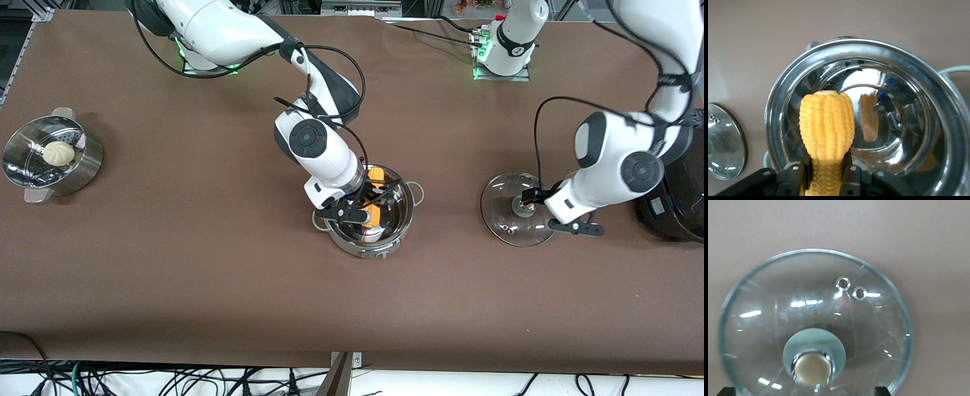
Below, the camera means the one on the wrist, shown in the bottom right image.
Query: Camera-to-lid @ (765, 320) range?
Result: Roughly 283 mm
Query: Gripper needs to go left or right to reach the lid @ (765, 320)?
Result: Left
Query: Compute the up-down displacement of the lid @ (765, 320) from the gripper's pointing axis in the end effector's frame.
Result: Up by 32 mm
